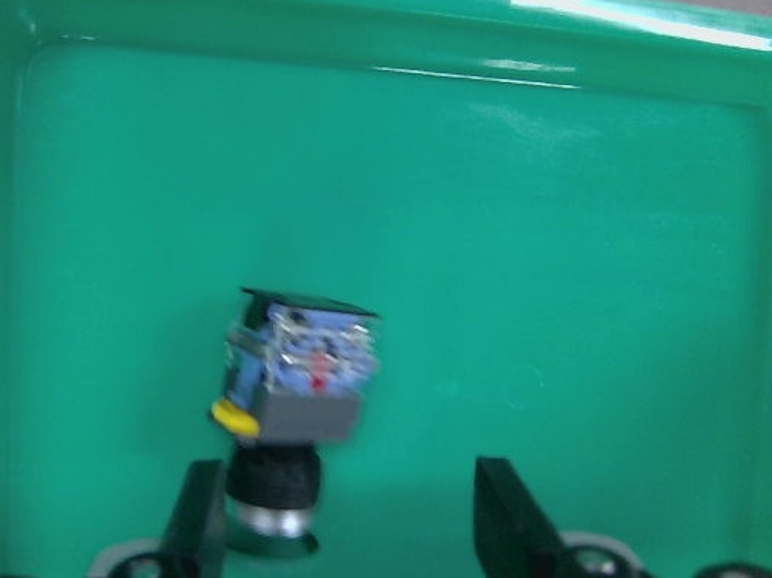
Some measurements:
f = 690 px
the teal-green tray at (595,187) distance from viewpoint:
9.9 inches
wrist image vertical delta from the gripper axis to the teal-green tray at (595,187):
up 2.8 inches
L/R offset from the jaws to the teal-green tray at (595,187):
right 3.8 inches
